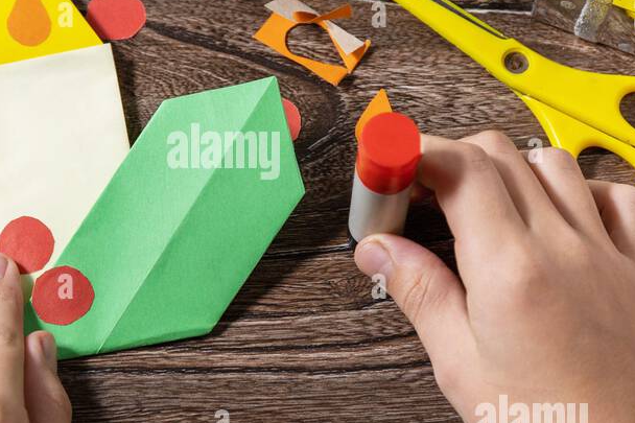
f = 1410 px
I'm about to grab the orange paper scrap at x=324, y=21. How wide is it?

27 millimetres

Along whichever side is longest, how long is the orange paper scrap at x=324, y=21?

38 millimetres

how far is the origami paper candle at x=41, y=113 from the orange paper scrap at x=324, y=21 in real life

104 millimetres

